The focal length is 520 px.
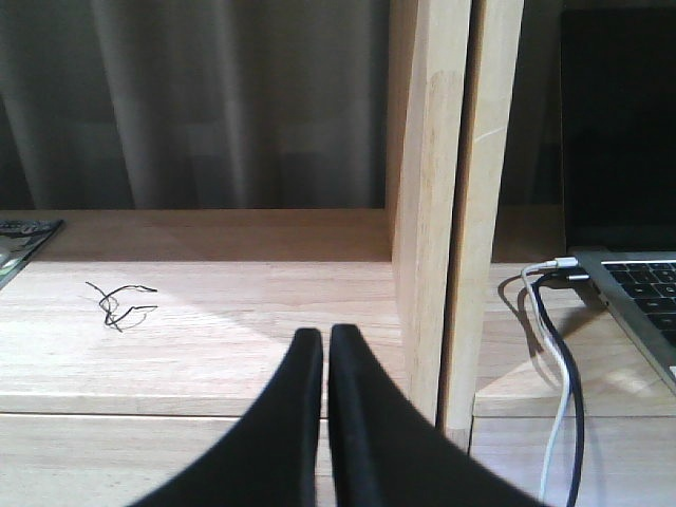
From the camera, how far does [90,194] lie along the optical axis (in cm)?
69.2

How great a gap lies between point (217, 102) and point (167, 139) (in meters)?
0.081

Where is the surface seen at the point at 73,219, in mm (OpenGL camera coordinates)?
(-284, 15, -589)

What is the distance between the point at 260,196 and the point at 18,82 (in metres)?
0.314

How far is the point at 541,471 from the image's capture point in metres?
0.354

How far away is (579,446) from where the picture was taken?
0.320 meters

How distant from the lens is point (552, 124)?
0.592 metres

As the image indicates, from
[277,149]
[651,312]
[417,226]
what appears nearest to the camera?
[417,226]

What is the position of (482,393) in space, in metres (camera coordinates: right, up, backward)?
(0.099, -0.102, -0.332)

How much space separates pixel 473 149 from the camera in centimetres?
26.0

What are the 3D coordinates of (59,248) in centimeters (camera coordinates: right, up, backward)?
(-26.5, -1.7, -52.3)

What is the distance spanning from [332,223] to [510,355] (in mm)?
250

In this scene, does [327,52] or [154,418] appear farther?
[327,52]

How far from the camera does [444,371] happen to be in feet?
1.070

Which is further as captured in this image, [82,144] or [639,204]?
[82,144]

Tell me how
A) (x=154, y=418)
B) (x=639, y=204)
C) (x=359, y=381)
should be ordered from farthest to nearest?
(x=639, y=204)
(x=154, y=418)
(x=359, y=381)

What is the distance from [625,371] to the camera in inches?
13.59

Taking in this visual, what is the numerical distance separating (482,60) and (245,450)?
22.1 cm

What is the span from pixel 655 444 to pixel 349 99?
1.463 ft

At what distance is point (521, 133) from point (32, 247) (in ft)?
1.768

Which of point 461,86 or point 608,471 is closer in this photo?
point 461,86

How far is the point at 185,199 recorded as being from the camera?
680 mm

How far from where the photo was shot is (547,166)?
614 millimetres
